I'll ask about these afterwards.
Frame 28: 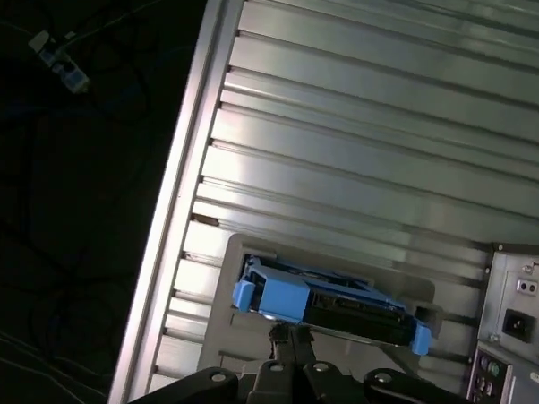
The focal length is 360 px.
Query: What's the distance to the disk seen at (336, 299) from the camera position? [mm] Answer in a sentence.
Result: The estimated depth of the disk seen at (336, 299) from the camera is 209 mm.
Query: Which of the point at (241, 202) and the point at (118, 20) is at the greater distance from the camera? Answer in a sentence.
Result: Comparing the point at (118, 20) and the point at (241, 202), the more distant object is the point at (118, 20).
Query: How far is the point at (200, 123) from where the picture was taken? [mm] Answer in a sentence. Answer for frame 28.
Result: The point at (200, 123) has a depth from the camera of 365 mm.
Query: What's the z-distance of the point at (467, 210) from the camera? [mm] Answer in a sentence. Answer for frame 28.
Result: The camera is separated from the point at (467, 210) by 374 mm.
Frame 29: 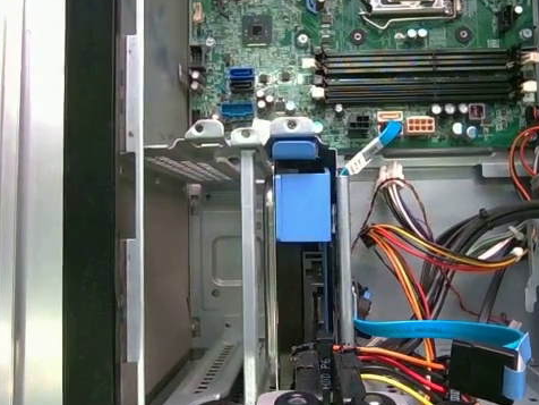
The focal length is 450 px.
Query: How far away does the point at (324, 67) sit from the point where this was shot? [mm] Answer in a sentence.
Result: The camera is separated from the point at (324, 67) by 314 mm.
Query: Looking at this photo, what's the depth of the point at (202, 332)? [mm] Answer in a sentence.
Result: The camera depth at the point at (202, 332) is 331 mm.
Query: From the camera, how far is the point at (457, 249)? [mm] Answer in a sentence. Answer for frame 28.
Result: From the lens, the point at (457, 249) is about 372 mm away.
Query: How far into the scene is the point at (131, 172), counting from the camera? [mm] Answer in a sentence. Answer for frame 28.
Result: The point at (131, 172) has a depth from the camera of 1168 mm.
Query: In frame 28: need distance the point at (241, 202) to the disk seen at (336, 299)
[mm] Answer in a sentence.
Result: The Euclidean distance from the point at (241, 202) to the disk seen at (336, 299) measures 178 mm.
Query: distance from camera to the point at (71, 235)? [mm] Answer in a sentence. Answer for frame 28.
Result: The camera depth at the point at (71, 235) is 1149 mm.
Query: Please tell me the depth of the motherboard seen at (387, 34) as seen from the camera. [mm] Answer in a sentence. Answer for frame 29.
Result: Relative to the camera, the motherboard seen at (387, 34) sits at a depth of 317 mm.
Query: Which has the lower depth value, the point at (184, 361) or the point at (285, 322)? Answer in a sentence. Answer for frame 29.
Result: Of the two, the point at (184, 361) and the point at (285, 322), the one nearest the camera is the point at (285, 322).
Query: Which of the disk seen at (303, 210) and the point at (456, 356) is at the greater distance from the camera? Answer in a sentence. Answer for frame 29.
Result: Of the disk seen at (303, 210) and the point at (456, 356), the camera is farther from the disk seen at (303, 210).
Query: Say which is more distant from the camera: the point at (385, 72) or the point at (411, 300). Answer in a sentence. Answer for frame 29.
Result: Seen from the camera, of the point at (385, 72) and the point at (411, 300) the further one is the point at (385, 72).
